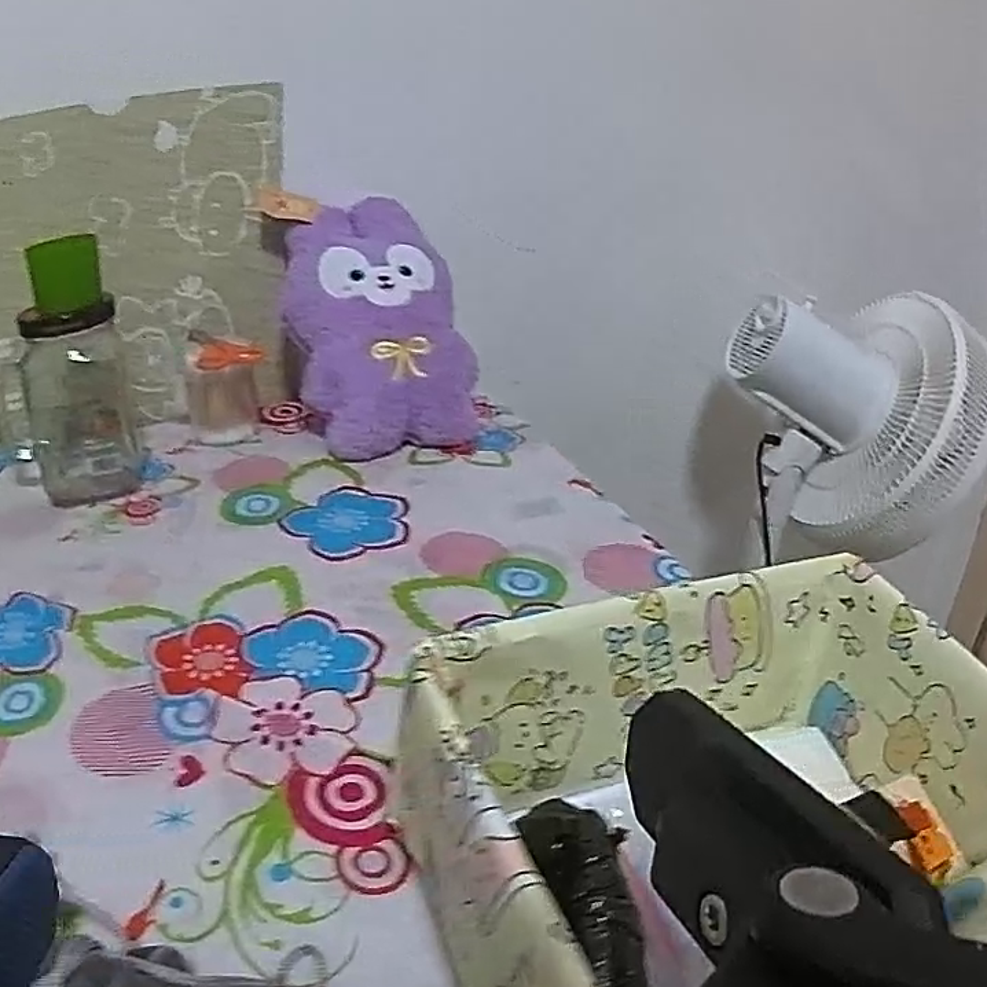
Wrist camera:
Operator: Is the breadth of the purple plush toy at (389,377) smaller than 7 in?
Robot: Yep.
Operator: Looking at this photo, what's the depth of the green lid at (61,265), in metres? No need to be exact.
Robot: 0.50 m.
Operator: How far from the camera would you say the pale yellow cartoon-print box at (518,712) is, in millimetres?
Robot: 292 mm.
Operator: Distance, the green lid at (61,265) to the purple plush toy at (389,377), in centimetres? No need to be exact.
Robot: 25 cm.
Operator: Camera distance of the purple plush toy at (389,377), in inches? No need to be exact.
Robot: 24 in.
